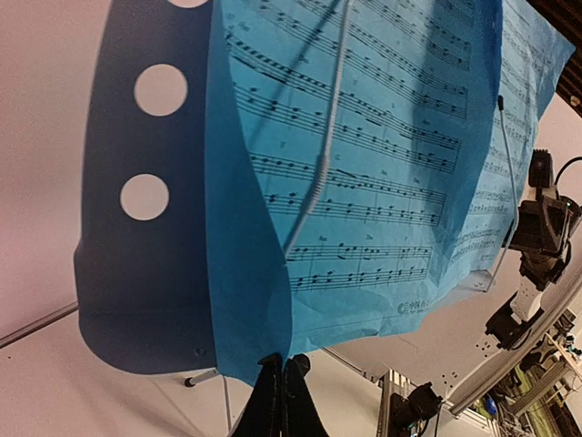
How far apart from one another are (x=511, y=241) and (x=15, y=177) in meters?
0.65

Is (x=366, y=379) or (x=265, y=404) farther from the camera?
(x=366, y=379)

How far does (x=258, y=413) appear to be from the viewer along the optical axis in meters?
0.06

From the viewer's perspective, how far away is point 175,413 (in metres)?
0.45

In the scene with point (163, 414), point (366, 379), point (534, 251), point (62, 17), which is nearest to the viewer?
point (62, 17)

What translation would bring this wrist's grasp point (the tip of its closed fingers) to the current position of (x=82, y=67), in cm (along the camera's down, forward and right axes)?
(-23.2, 20.4, -24.7)

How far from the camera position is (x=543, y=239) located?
0.28m

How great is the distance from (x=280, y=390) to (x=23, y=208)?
433 millimetres

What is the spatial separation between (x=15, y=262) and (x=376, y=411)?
87.1 centimetres

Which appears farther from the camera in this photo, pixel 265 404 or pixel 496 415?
pixel 496 415

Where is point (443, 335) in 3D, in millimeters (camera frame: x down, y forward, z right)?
(357, 770, 471)

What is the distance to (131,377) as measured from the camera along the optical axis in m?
0.46

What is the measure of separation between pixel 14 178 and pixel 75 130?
0.11 meters

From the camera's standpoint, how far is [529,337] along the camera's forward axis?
674mm

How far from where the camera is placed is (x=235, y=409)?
1.714 ft

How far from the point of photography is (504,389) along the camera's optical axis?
273.5cm

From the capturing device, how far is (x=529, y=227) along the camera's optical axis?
1.047ft

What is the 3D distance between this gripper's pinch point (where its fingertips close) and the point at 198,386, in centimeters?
54.9

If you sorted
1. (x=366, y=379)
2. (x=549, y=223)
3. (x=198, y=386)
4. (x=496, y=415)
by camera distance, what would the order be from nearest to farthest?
1. (x=549, y=223)
2. (x=198, y=386)
3. (x=366, y=379)
4. (x=496, y=415)

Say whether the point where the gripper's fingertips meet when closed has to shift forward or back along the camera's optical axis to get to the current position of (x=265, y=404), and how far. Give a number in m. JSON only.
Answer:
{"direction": "back", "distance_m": 0.027}

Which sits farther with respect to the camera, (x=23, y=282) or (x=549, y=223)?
(x=23, y=282)

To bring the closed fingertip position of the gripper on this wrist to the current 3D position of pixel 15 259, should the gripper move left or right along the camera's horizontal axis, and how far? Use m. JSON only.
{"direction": "left", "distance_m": 0.401}

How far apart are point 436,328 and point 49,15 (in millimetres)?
1039

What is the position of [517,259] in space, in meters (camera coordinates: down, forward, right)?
(0.128, 0.669, 0.646)

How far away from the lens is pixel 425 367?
2.644 feet

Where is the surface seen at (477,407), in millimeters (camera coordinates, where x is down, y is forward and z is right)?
(1934, 2218, 1949)

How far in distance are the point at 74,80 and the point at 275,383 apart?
39.7 cm
